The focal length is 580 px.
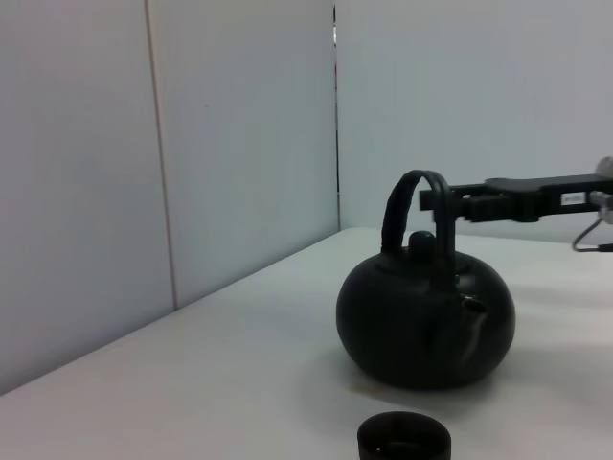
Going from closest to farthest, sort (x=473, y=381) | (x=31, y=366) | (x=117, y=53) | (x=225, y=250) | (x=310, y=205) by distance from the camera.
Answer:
(x=473, y=381)
(x=31, y=366)
(x=117, y=53)
(x=225, y=250)
(x=310, y=205)

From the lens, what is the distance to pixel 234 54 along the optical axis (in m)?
0.676

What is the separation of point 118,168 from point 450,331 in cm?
33.0

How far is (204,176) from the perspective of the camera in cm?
64.8

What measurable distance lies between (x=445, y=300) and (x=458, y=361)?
0.044m

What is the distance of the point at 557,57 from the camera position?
0.766 metres

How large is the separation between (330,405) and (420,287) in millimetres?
105

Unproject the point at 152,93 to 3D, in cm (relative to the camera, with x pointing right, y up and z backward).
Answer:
(-14.2, 13.4, -56.8)

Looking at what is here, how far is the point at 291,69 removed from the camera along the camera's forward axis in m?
0.793

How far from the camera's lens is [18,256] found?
0.460 metres

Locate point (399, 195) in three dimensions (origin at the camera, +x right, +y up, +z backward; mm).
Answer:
(74, 27, -430)

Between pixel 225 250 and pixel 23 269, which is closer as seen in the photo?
pixel 23 269

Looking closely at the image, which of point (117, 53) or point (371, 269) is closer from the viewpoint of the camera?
point (371, 269)

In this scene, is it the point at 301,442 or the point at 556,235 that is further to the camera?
the point at 556,235

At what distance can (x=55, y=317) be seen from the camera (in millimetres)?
495

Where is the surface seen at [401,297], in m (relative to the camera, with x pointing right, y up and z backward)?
(0.070, -0.045, -0.401)

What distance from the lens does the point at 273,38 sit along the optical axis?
29.42 inches

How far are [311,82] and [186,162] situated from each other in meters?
0.302

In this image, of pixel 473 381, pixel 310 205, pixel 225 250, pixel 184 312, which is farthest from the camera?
pixel 310 205

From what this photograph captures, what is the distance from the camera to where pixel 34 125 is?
461 mm

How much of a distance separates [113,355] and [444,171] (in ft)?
1.842

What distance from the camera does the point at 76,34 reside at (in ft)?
1.592

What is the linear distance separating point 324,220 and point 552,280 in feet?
1.212
